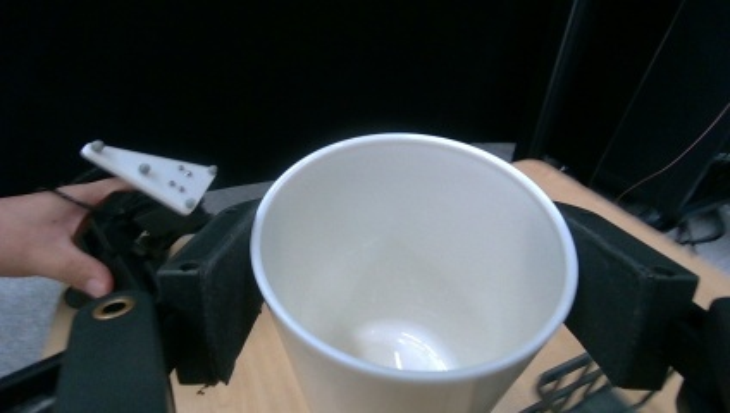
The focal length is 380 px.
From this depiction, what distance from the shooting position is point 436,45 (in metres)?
1.122

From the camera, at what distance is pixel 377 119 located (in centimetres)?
117.1

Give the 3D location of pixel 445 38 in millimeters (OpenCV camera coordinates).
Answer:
(242, -504, 1121)

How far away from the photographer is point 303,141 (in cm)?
110.2

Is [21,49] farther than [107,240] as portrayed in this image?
Yes

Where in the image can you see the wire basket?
[572, 388]

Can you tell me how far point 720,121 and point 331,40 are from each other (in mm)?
1129

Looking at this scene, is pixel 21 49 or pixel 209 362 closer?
pixel 209 362

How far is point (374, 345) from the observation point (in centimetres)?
14.7

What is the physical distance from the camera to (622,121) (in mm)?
1157

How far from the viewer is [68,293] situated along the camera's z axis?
0.316 m

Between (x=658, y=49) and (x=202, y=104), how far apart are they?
1253 mm

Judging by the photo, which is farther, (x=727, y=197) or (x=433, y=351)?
(x=727, y=197)

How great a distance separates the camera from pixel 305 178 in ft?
0.320

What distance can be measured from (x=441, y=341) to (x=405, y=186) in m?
0.064

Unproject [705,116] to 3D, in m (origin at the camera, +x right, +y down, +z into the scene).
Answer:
(1.003, -0.265, 1.095)

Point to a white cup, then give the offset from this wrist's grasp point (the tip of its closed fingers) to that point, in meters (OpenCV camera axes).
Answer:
(414, 276), offset (0.010, 0.020, 0.030)

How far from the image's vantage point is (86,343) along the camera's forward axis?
0.178 ft

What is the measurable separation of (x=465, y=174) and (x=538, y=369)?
0.837 ft
